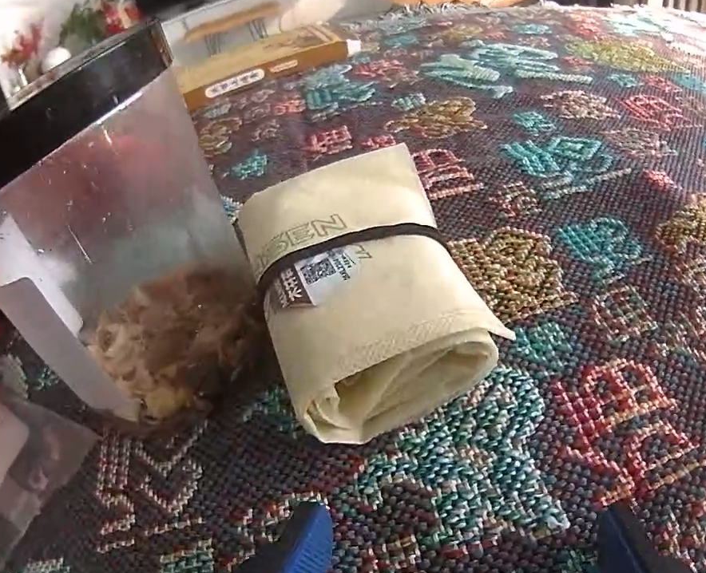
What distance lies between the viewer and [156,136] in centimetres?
12.3

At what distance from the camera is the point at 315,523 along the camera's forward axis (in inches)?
4.03

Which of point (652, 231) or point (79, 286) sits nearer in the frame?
point (79, 286)

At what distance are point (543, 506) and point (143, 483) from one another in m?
0.129

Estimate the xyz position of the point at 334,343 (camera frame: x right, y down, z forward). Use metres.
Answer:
(-0.005, 0.015, 0.127)

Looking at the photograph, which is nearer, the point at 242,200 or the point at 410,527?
the point at 410,527

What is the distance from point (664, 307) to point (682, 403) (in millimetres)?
40

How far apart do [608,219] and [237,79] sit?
349 mm

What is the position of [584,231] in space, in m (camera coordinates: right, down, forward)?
(0.095, -0.026, 0.190)

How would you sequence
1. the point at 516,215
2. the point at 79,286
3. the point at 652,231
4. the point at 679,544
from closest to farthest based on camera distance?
the point at 679,544, the point at 79,286, the point at 652,231, the point at 516,215

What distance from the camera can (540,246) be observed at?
0.187m

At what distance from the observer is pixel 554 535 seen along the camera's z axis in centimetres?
10.6

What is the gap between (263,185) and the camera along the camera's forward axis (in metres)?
0.269

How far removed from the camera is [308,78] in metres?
0.403

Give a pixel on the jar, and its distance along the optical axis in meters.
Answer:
(100, 239), 0.118 meters

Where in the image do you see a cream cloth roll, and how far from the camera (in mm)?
[371, 302], 133 mm

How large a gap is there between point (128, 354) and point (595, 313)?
0.504 feet

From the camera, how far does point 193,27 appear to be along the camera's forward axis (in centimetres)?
235.1

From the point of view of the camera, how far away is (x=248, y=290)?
0.174 m
